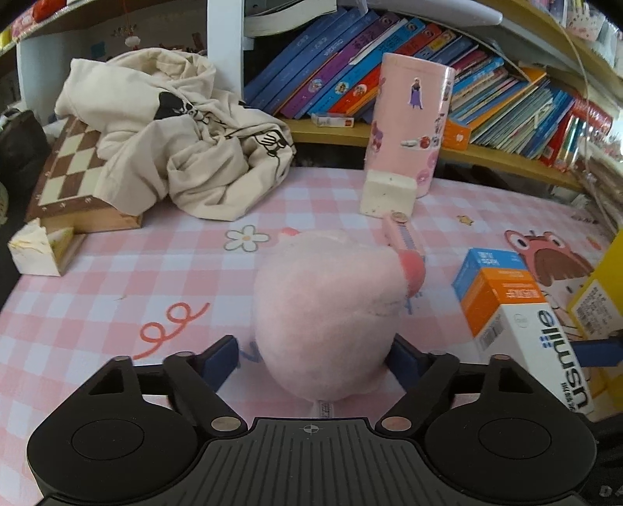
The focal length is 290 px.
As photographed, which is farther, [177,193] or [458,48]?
[458,48]

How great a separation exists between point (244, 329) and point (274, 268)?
0.274 feet

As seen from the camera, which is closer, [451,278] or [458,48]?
[451,278]

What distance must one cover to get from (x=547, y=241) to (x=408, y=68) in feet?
0.942

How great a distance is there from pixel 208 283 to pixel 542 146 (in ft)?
2.191

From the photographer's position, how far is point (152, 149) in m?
0.217

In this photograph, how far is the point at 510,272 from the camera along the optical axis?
0.183 meters

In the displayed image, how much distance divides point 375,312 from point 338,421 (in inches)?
2.08

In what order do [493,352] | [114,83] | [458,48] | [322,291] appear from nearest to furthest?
[322,291], [493,352], [114,83], [458,48]

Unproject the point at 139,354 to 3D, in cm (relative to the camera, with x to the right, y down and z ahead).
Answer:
(-11.3, 5.5, 16.1)

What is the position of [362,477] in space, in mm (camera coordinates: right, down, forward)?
(9, 39, 44)

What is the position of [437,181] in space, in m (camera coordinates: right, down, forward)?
(0.179, -0.126, 0.380)

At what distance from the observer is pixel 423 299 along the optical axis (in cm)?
21.5

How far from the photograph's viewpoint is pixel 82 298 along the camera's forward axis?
0.185 metres

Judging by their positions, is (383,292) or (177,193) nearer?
(383,292)

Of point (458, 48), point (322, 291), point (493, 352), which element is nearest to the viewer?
point (322, 291)

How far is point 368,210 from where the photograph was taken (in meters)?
0.288

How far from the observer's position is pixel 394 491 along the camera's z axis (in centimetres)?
4.0

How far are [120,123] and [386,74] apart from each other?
0.273 meters

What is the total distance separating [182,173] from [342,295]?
22.3cm

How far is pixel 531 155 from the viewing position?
455 mm

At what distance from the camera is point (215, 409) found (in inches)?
2.58

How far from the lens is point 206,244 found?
0.243 m
